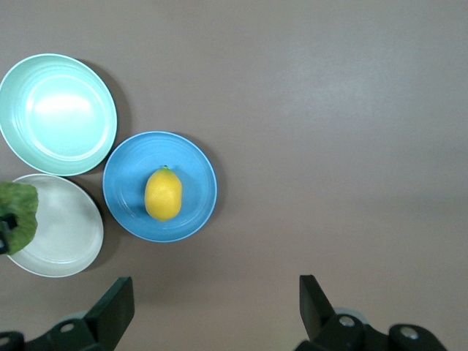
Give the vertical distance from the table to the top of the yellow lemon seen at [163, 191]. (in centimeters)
6.7
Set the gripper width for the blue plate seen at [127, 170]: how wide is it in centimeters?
19.6
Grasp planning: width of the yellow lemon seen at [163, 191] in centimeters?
5.8
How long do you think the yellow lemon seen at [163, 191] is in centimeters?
8.9
